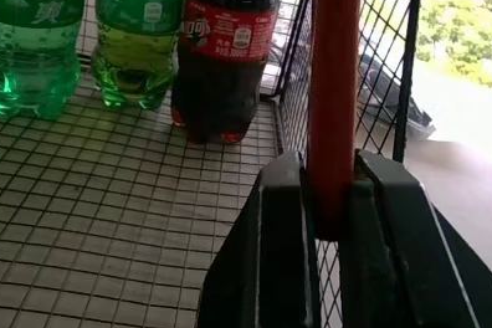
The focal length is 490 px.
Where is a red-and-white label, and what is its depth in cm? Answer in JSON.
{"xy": [220, 34], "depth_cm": 30.9}
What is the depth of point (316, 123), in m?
0.08
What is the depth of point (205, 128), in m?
0.34
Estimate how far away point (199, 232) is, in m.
0.27
